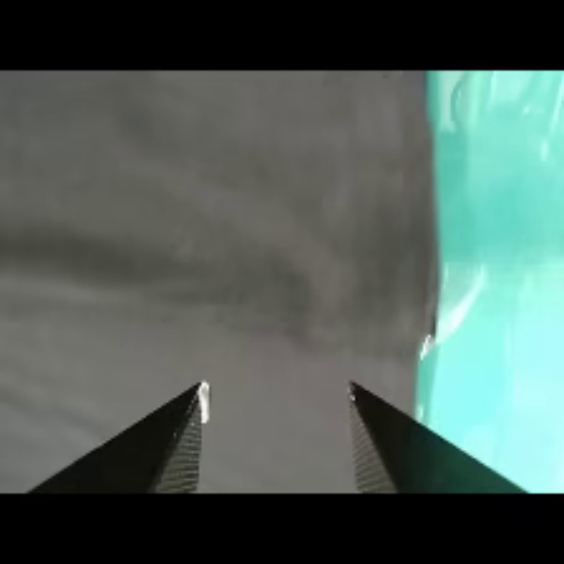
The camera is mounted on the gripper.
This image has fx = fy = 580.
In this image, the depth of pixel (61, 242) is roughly 9.2 in.
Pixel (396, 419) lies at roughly 5.6 in from the camera.
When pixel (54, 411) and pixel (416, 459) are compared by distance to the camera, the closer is pixel (416, 459).
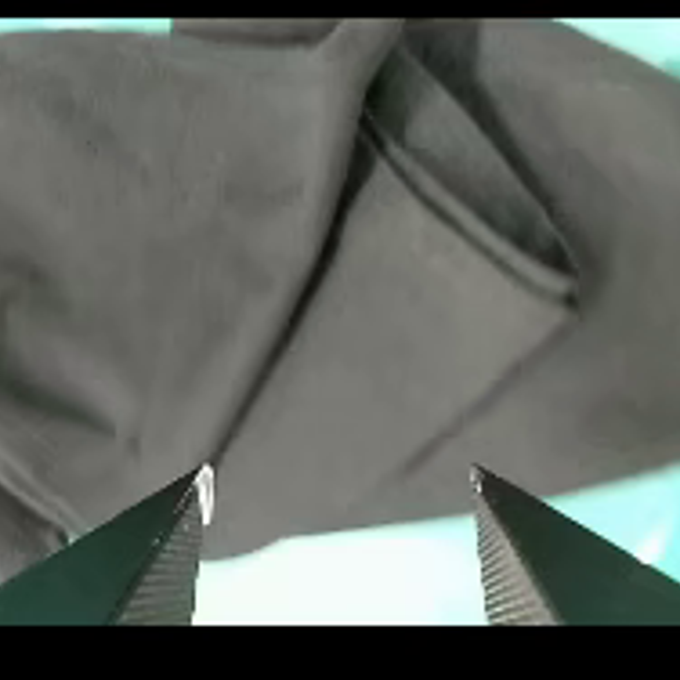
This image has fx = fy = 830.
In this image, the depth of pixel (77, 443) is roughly 12.5 in.
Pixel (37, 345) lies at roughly 12.4 in from the camera.
